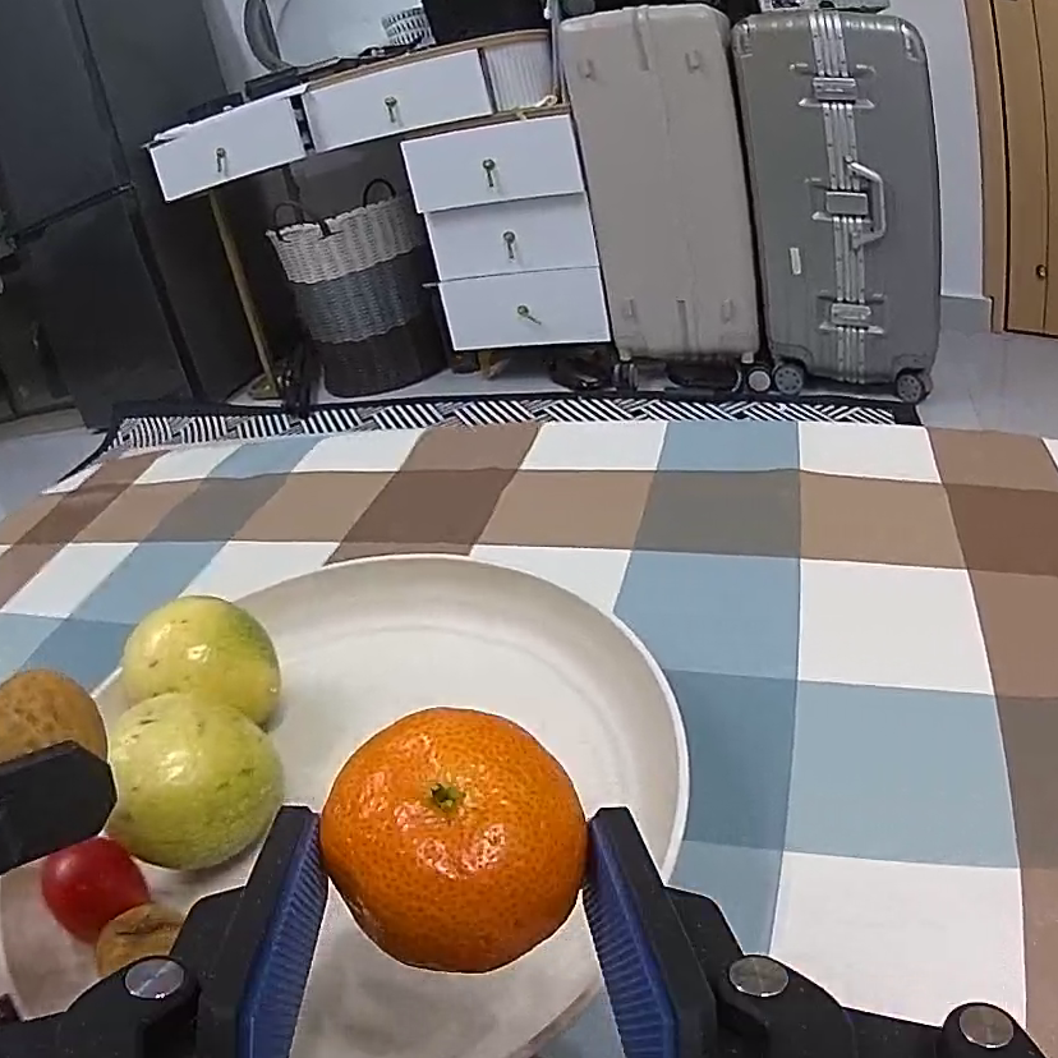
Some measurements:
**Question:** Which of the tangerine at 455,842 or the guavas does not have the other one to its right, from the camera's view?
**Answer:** the tangerine

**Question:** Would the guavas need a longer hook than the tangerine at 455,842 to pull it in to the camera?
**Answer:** yes

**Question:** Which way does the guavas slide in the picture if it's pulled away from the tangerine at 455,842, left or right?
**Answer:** left

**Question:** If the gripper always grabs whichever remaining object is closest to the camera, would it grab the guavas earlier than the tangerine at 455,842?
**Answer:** no

